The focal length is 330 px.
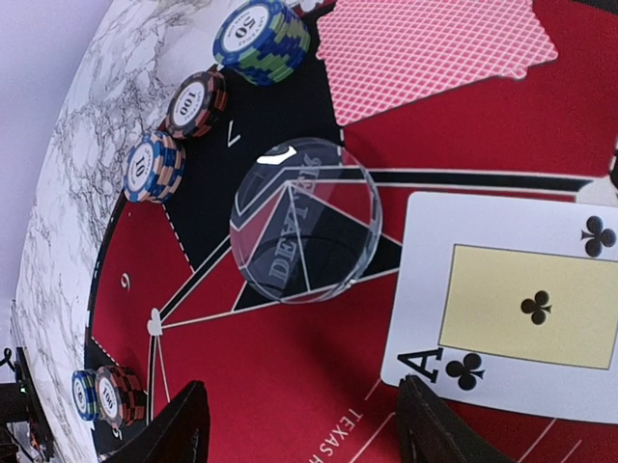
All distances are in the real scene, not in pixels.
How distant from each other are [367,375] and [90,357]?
22.7cm

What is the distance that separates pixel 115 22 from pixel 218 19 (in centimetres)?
27.7

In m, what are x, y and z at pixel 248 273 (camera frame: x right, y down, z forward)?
(-0.020, 0.017, 0.125)

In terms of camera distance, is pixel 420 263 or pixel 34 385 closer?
pixel 420 263

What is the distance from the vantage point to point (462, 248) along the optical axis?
0.093 metres

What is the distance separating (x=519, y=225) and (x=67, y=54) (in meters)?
0.605

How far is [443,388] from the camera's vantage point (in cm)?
8.8

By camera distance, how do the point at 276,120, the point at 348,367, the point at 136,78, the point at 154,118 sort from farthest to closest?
1. the point at 136,78
2. the point at 154,118
3. the point at 276,120
4. the point at 348,367

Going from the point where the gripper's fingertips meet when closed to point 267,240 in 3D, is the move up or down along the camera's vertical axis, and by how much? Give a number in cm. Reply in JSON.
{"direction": "up", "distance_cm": 4.7}

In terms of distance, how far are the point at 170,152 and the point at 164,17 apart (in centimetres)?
17.8

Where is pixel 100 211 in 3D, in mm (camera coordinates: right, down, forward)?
(-161, -14, 235)

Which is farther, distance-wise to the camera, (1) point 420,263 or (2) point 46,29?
(2) point 46,29

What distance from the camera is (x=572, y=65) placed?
0.251 feet

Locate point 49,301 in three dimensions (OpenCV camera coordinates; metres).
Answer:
(-0.287, 0.083, 0.300)

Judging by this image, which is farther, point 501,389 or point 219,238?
point 219,238

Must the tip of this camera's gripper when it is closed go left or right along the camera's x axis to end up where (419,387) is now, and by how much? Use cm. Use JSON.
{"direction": "right", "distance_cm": 3.3}

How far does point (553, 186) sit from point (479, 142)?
0.028 metres

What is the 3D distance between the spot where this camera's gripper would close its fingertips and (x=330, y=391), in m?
0.019

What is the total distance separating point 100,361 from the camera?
8.03 inches

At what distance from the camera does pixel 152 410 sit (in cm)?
16.3

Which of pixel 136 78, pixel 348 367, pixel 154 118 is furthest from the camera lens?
pixel 136 78

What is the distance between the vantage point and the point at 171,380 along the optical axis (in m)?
0.156

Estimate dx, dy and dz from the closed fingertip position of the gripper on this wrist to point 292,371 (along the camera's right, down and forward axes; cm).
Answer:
(-0.4, 0.2, 2.4)

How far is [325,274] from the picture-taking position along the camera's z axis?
11.2 cm

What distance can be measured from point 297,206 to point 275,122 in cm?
4.5

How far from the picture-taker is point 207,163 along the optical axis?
0.162 meters

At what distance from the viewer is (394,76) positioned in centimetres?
11.3
